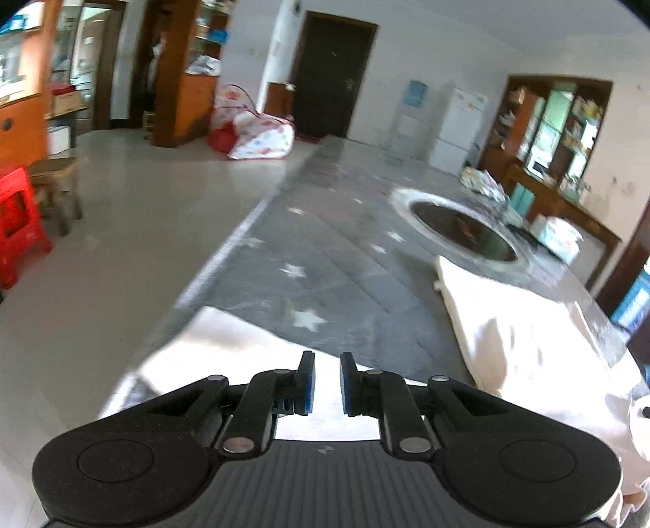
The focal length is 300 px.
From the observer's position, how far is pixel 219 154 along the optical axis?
8.998ft

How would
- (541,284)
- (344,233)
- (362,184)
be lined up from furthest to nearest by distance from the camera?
1. (362,184)
2. (541,284)
3. (344,233)

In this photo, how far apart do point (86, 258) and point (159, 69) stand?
2334mm

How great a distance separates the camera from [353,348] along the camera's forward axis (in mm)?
227

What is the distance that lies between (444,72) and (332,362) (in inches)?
180.34

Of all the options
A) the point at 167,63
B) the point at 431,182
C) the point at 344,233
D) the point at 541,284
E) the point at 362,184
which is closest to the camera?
the point at 344,233

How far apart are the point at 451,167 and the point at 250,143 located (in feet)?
8.758

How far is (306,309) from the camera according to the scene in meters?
0.250

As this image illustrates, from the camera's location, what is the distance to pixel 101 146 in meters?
2.445

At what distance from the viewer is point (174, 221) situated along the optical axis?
158.8 cm

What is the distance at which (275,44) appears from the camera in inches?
106.99

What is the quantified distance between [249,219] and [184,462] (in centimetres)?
33.3

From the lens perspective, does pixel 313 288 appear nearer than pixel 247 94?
Yes

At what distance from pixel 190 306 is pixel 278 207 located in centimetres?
21.9

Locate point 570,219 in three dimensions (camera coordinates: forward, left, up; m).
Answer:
(1.401, -1.521, 0.414)

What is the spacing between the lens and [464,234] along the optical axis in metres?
0.509

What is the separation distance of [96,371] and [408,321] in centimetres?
102.9

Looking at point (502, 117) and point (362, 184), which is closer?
point (362, 184)

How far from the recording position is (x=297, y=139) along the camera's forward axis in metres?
3.739

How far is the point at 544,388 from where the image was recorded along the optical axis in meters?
0.226

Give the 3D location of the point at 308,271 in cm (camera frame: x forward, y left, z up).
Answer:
(29.6, 1.8, 1.4)

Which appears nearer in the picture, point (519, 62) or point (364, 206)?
point (364, 206)

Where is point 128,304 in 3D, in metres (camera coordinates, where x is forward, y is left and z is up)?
(1.041, 0.816, -0.079)
